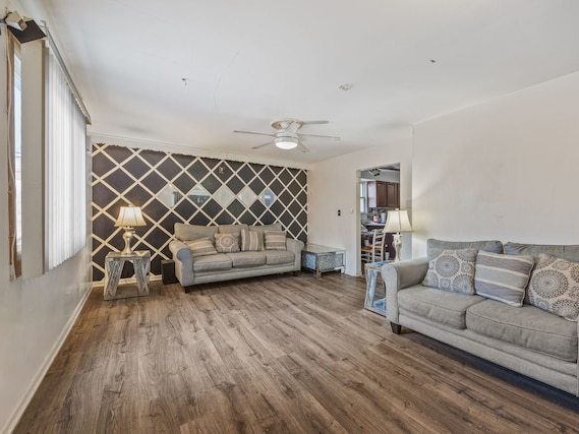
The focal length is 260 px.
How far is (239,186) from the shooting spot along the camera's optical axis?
17.3 feet

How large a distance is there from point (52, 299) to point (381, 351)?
2.67 metres

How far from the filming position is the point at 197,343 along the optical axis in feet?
7.76

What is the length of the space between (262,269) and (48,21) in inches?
140

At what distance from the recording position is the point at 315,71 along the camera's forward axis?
2173 mm

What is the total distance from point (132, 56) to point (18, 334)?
6.45ft

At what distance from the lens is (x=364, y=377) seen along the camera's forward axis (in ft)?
5.94

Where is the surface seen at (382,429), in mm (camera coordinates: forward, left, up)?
(1372, -495, -1128)

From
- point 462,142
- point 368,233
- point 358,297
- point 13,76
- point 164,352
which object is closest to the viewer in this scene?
point 13,76

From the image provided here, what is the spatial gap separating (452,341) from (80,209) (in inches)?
145

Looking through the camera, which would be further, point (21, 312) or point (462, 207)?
point (462, 207)

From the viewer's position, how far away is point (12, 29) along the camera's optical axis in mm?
1466

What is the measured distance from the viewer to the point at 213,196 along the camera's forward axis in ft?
16.5

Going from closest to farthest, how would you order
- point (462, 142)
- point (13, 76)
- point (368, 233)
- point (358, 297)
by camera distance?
point (13, 76) → point (462, 142) → point (358, 297) → point (368, 233)

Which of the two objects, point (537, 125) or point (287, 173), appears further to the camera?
point (287, 173)

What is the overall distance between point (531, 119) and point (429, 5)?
167 centimetres

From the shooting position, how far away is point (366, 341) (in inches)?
91.3

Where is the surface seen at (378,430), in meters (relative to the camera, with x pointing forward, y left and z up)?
(1.37, -0.47, -1.13)

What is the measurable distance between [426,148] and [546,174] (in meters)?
1.21

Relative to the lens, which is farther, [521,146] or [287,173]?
[287,173]

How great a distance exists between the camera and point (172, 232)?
186 inches

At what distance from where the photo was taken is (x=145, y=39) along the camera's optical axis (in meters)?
1.84

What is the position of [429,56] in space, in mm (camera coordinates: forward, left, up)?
(1906, -1049, 1196)
